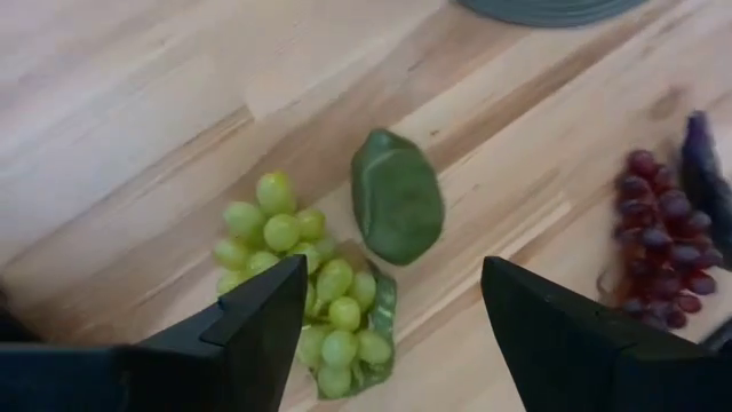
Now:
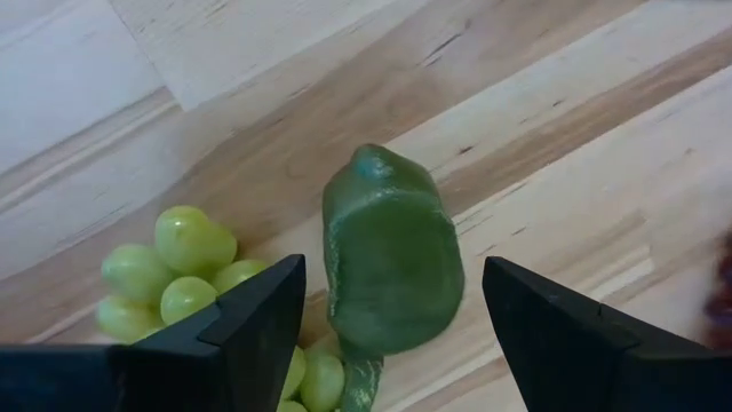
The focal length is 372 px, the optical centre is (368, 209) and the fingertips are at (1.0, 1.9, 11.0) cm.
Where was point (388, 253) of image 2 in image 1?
[400, 187]
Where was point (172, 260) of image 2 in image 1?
[268, 206]
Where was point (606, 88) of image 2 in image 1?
[515, 88]
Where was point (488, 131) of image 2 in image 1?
[447, 119]
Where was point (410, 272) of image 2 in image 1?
[411, 200]
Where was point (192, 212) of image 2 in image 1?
[277, 176]
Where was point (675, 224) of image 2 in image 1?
[579, 175]
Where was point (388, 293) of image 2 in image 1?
[399, 218]
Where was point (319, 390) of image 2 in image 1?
[361, 292]
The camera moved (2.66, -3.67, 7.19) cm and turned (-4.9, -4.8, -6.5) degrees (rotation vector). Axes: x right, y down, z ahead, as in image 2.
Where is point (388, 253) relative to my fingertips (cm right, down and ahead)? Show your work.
In image 1: (400, 187)
Lens distortion: small
With the camera's turn undone = (400, 187) rotated by (4.9, 4.8, 6.5) degrees = (436, 160)
Disparity in y = 160 - 253 = -93 px
Pixels from centre = 160 - 209 = -49 px
Depth = (focal length * move down - pixels from centre * move ahead) / disparity = (372 * (-3.67) - (-49) * 7.19) / (-93) = (-1365.24 - (-352.31)) / (-93) = -1012.93 / (-93) = 10.9 cm
Right of the camera = (x - centre x) * depth / focal length = (388 - 368) * 10.9 / 372 = 0.6 cm
Down from the camera = (y - centre y) * depth / focal length = (253 - 209) * 10.9 / 372 = 1.3 cm
Offset = (right, down, depth) - fingertips = (0.6, 1.3, 10.9) - (1.0, 1.9, 11.0) = (-0.4, -0.6, -0.1) cm
Would the fingertips close on that exact spot? yes
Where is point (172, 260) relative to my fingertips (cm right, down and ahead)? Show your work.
In image 1: (268, 206)
Lens distortion: small
With the camera's turn undone = (268, 206) rotated by (4.9, 4.8, 6.5) degrees = (303, 165)
Disparity in x = 303 - 172 = 131 px
Pixels from centre = 303 - 368 = -65 px
Depth = (focal length * move right - pixels from centre * move ahead) / disparity = (372 * 2.66 - (-65) * 7.19) / 131 = (989.52 - (-467.35)) / 131 = 1456.87 / 131 = 11.1 cm
Right of the camera = (x - centre x) * depth / focal length = (172 - 368) * 11.1 / 372 = -5.8 cm
Down from the camera = (y - centre y) * depth / focal length = (260 - 209) * 11.1 / 372 = 1.5 cm
Offset = (right, down, depth) - fingertips = (-5.8, 1.5, 11.1) - (1.0, 1.9, 11.0) = (-6.8, -0.4, 0.1) cm
Would the fingertips close on that exact spot? no
